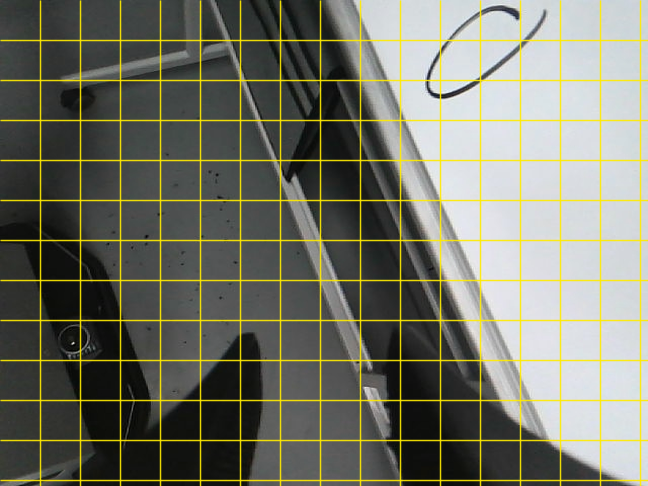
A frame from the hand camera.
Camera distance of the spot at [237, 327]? 108.0 centimeters
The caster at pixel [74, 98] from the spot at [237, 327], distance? 62.4 centimeters
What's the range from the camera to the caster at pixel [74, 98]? 111.2 centimeters
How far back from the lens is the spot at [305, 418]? 106.6 centimeters
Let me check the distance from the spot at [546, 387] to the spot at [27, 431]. 66.5 centimeters
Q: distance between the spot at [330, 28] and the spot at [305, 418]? 89.1 centimeters
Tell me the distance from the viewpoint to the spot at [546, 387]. 30.0 centimeters
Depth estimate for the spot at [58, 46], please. 114.7 centimeters
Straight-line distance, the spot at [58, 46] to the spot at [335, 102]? 94.6 centimeters
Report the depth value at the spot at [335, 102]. 50.2 centimeters
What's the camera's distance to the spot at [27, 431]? 66.3 centimeters
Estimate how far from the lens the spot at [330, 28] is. 36.5 centimeters
